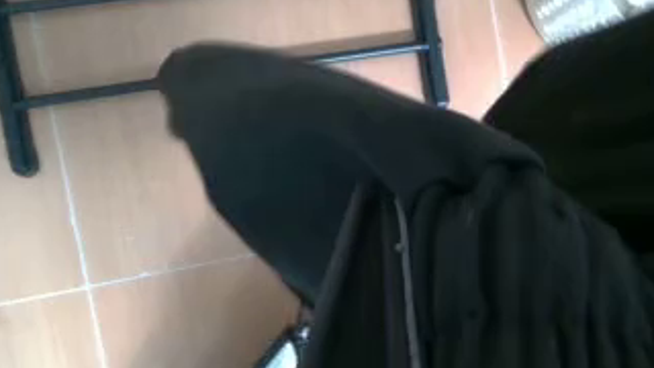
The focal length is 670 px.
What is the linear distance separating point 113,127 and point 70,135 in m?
0.074

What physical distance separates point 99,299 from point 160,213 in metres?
0.185

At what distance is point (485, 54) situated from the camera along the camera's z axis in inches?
50.27

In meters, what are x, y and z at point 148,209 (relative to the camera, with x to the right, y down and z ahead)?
(-0.318, 0.046, 1.218)

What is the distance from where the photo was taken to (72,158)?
120.9cm

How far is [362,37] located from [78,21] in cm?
50.3

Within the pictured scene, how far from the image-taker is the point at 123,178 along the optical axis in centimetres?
121.5

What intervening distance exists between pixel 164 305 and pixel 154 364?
10.8cm

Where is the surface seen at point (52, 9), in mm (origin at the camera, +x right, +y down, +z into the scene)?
(-474, -302, 1203)

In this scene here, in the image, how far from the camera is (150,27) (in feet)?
4.017

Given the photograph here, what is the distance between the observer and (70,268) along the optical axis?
1200 millimetres

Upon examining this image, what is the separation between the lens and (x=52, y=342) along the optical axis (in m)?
1.191

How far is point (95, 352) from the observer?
119.6cm

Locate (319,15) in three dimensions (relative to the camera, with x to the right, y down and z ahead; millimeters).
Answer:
(-11, -311, 1252)

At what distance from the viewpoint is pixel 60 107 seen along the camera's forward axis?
3.958 ft

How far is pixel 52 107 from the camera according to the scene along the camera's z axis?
3.951ft
